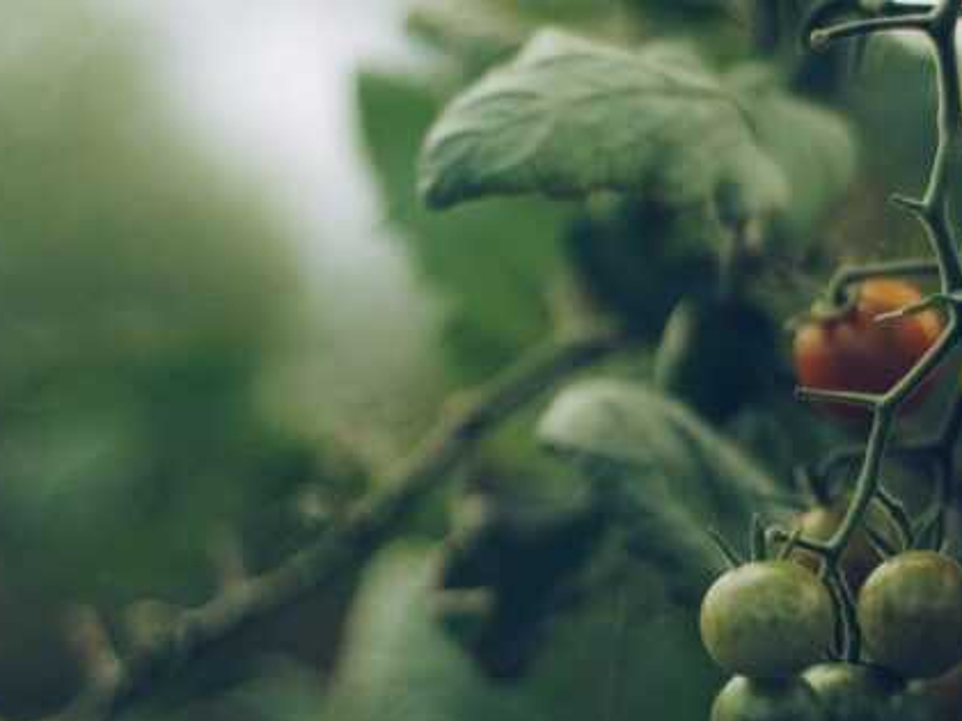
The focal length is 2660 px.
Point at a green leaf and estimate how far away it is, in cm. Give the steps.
Position in the image: (628, 131)
Edges: (436, 127), (848, 140)
Size in the image = √((848 - 436)² + (140 - 127)²) = 412 px
Actual size ≈ 8.1 cm
Distance from the camera = focal length × actual size / size in the image = 2660 × 8.1 / 412 = 52.3 cm
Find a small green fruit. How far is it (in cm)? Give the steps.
Position in the image: (768, 619)
Edges: (702, 628), (834, 612)
Size in the image = √((834 - 702)² + (628 - 612)²) = 133 px
Actual size ≈ 2.3 cm
Distance from the camera = focal length × actual size / size in the image = 2660 × 2.3 / 133 = 46.0 cm
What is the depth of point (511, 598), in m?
0.650
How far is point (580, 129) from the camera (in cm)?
51.5
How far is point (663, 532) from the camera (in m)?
0.526
